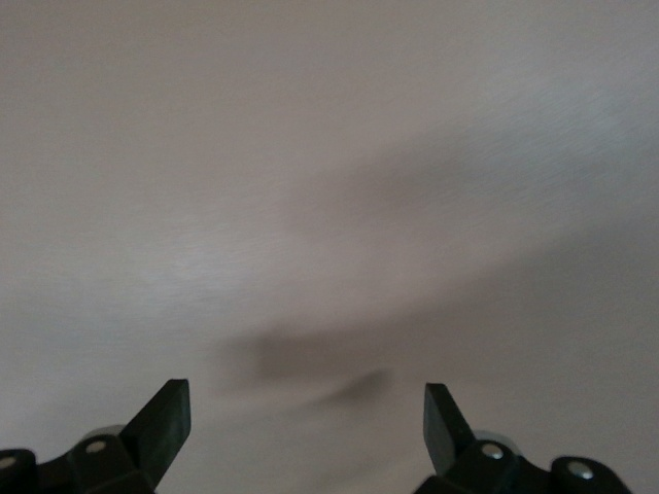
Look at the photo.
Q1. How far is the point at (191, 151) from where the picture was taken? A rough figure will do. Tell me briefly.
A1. Around 18 cm.

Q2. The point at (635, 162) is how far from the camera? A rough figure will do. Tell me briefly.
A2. Maybe 17 cm.

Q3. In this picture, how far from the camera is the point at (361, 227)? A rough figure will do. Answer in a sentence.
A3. Its depth is about 18 cm.

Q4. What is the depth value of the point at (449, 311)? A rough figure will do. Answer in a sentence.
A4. The point at (449, 311) sits about 18 cm away.

